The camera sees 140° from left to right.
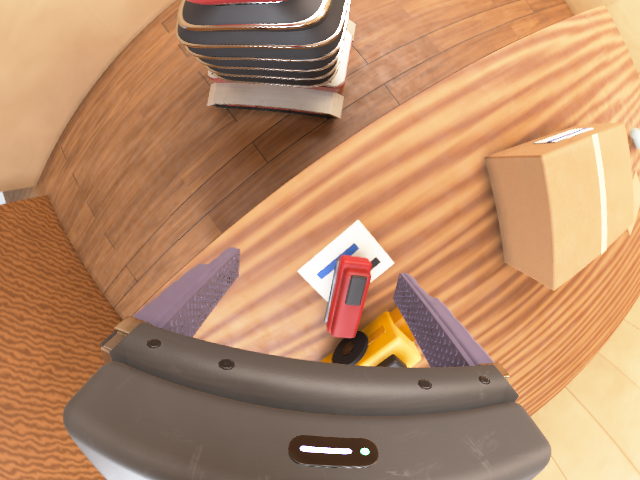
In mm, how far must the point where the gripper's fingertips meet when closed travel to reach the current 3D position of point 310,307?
363

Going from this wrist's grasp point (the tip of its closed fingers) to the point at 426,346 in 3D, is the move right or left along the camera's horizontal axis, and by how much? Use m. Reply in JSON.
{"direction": "right", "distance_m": 0.063}

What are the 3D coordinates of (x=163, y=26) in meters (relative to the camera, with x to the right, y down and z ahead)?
(-0.914, -1.247, 0.971)

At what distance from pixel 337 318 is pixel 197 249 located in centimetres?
107.2

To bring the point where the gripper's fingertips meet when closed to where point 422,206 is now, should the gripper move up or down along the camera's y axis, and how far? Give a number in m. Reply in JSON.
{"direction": "up", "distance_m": 0.095}

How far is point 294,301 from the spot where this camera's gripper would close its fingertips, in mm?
359

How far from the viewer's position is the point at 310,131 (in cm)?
115.8

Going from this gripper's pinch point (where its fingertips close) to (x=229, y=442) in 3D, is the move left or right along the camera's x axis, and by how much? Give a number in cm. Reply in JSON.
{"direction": "left", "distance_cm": 1.8}

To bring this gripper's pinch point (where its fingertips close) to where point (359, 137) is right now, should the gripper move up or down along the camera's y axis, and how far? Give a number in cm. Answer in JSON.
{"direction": "up", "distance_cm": 22.1}

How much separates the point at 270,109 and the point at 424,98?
2.873 feet

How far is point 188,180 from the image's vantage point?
1208 millimetres

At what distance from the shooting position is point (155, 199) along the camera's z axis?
1.23m

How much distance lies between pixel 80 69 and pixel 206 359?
188.4 cm

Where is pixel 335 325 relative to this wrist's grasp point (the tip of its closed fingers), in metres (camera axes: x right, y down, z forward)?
(0.031, 0.137, 0.281)

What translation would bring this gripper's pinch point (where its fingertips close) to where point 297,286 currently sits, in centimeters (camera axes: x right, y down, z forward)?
(-4.6, 6.9, 33.1)

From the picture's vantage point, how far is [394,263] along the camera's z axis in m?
0.53

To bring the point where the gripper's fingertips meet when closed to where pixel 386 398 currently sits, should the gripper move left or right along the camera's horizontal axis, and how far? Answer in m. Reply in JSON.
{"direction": "right", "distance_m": 0.019}

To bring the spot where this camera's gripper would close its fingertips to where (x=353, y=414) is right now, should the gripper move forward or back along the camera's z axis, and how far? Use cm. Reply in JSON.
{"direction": "back", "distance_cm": 15.1}

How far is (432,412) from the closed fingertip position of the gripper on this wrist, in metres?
0.15

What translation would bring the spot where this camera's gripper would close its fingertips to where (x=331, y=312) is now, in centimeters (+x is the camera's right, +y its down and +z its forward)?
(2.4, 11.7, 30.5)
